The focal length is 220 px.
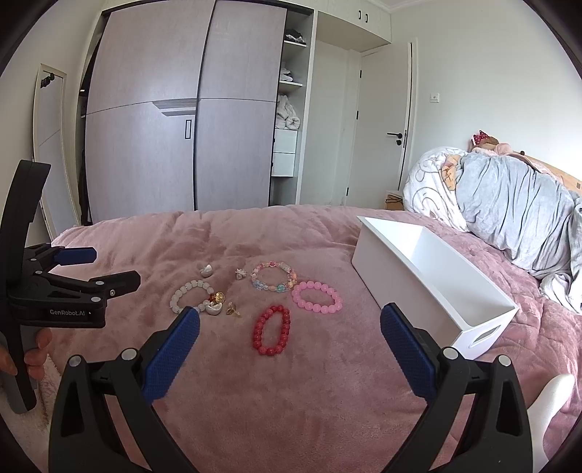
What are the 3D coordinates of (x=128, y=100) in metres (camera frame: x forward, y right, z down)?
(1.014, -1.136, -0.985)

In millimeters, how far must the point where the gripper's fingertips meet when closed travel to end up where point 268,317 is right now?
172

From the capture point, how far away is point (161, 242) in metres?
0.402

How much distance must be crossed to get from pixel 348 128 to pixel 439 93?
1.247 meters

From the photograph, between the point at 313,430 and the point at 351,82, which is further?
the point at 351,82

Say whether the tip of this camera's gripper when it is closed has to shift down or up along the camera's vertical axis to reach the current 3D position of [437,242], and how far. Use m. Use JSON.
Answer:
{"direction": "up", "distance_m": 0.035}

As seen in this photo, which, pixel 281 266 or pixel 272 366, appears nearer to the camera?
pixel 272 366

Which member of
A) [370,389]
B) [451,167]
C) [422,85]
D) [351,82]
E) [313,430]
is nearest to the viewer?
[313,430]

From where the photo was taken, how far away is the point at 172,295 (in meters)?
0.291

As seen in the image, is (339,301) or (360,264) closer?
(339,301)

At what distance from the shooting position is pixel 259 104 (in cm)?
144.4

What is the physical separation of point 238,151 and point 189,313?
1653mm

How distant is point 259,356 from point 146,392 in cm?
20.0

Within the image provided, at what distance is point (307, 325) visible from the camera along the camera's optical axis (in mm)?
283

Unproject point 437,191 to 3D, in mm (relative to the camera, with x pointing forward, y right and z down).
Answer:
(782, 623, -211)

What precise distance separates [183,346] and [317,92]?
2.601 m

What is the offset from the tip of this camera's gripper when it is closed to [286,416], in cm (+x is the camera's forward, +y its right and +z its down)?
(3.2, -0.5, 12.7)

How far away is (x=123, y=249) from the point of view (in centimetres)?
36.3

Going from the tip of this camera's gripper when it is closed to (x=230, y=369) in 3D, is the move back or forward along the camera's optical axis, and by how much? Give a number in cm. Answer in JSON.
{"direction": "forward", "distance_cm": 7.7}

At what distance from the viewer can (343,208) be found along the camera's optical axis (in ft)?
2.154

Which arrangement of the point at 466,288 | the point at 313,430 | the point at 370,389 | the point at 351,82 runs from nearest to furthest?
the point at 313,430 → the point at 370,389 → the point at 466,288 → the point at 351,82

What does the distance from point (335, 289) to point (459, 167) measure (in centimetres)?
86.9

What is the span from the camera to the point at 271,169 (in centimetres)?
171.1

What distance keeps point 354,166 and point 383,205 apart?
657 mm

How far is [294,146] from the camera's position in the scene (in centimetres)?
174.3

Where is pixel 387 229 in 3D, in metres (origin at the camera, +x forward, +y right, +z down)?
(0.421, 0.194, -0.024)

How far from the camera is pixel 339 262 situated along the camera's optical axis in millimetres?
433
